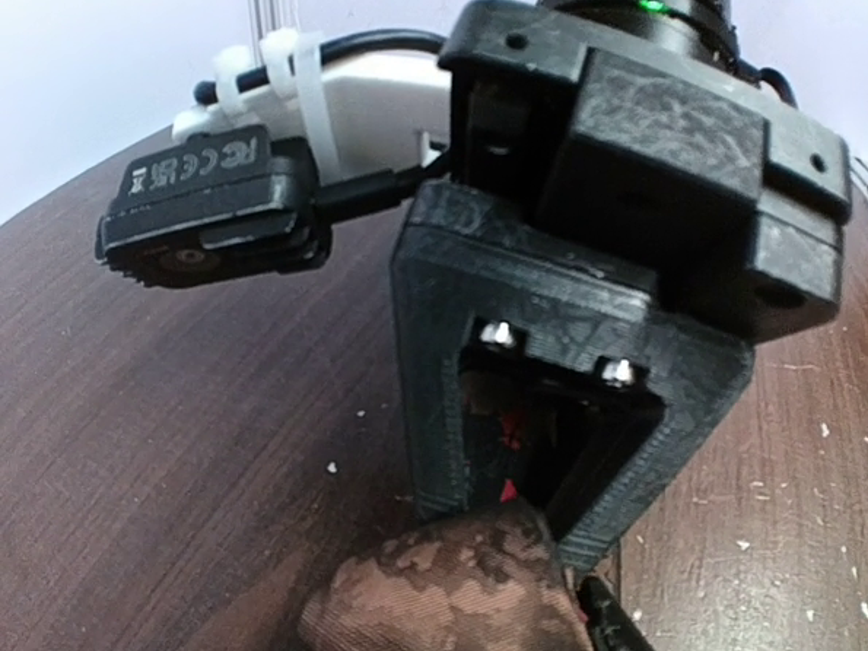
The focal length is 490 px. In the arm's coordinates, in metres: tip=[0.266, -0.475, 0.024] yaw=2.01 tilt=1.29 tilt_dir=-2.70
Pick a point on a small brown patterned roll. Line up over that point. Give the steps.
Small brown patterned roll: pixel (444, 603)
Spot straight below the gripper: (484, 602)
Gap right in the image ≈ -0.005 m
Gap up in the image ≈ -0.014 m
Image right, in the arm's axes = (cos(yaw), sin(yaw)) = (cos(2.01), sin(2.01)) = (-0.425, 0.905)
Image up, in the arm's axes = (-sin(yaw), cos(yaw)) = (-0.905, -0.425)
Move = gap right × image right + gap up × image up = -0.005 × (-0.425, 0.905) + (-0.014) × (-0.905, -0.425) = (0.015, 0.001) m
Goal = tip + move = (0.266, -0.475) + (0.015, 0.001) = (0.281, -0.474) m
Distance to move = √(0.015² + 0.001²) = 0.015 m
Lined up to begin with (within 0.02 m)? 0.015 < 0.02, so yes
